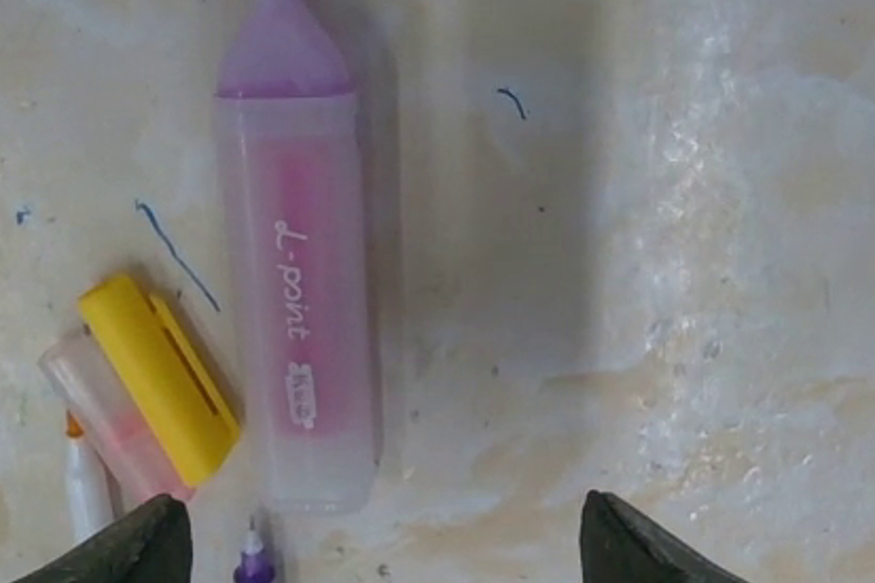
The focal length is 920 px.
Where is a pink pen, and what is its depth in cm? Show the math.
Location: (287, 104)
Edges: (227, 222), (362, 212)
Size in pixels = √((362 - 227)² + (222 - 212)²) = 135 px
Physical size ≈ 2.3 cm
Depth = focal length · physical size / size in pixels = 920 · 2.3 / 135 = 15.7 cm
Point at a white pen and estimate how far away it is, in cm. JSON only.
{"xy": [87, 480], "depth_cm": 18.4}
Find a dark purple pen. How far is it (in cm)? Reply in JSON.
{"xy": [255, 575], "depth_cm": 19.2}
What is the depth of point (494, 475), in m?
0.18
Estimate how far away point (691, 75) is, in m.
0.15
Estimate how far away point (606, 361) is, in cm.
17.3
